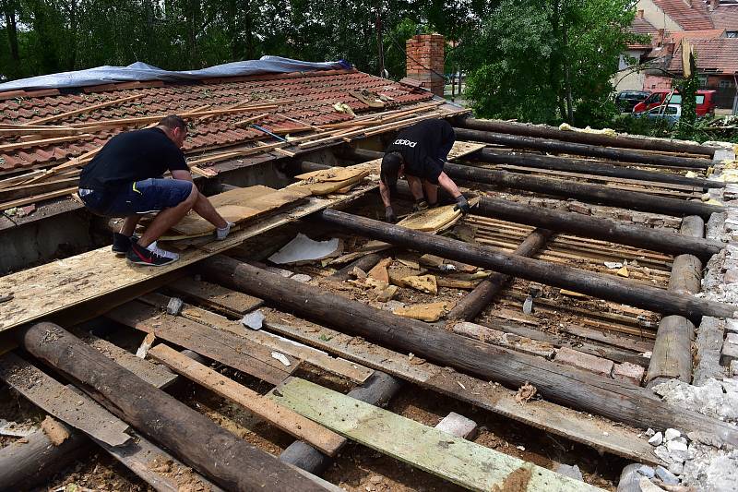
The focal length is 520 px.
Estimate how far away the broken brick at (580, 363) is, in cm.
319.7
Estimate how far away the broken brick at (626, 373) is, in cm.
308.2
